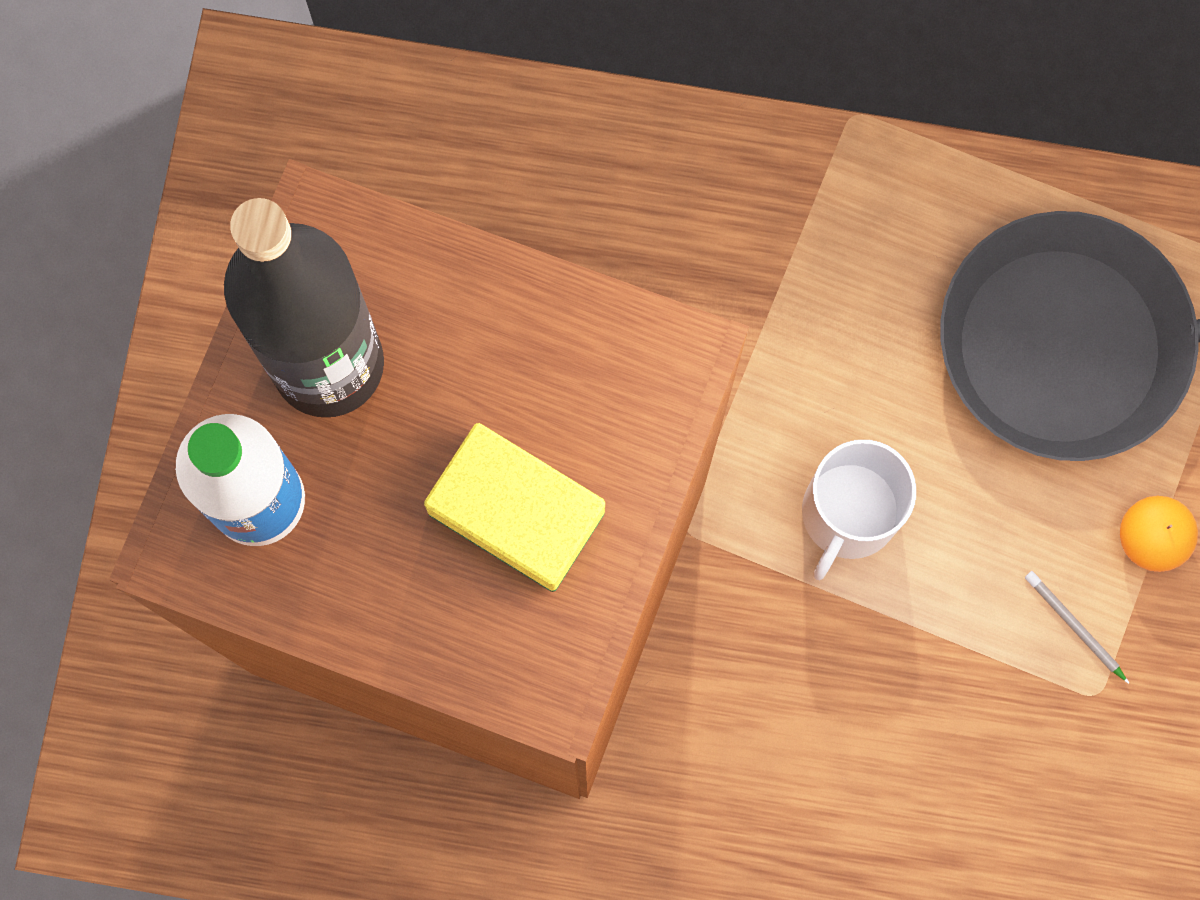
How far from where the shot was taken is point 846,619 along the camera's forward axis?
1.96m

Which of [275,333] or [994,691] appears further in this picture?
[994,691]

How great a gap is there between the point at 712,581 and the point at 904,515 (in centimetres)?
19.3

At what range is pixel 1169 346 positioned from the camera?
6.558 ft

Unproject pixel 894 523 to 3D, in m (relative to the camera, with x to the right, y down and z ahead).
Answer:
(0.274, 0.068, 1.977)

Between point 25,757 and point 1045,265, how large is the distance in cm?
134.2

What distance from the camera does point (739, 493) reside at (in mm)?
1986

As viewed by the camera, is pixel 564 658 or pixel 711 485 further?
pixel 711 485

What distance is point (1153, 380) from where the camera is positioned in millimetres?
2005

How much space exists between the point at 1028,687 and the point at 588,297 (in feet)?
2.39

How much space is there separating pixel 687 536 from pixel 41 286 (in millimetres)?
1076

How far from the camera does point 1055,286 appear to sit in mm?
2024

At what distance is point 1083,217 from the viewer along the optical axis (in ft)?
6.55

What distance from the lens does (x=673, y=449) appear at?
1.41m

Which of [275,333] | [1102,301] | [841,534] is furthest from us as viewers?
[1102,301]

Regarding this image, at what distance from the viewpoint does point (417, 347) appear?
1.43 metres

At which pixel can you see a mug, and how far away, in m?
(857, 501), 1.981 m

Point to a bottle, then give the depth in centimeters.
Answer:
(240, 479), 126.7 centimeters

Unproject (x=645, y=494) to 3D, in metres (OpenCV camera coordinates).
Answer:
(0.030, 0.029, 1.408)
